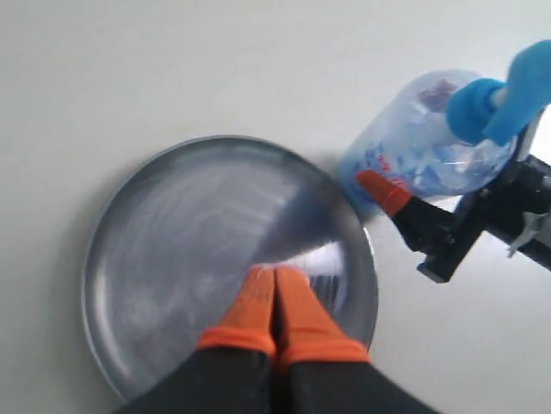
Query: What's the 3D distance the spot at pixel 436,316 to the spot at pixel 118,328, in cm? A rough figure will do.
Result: 30 cm
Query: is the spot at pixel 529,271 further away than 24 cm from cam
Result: yes
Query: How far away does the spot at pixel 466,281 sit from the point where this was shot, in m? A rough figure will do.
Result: It's about 0.46 m away.
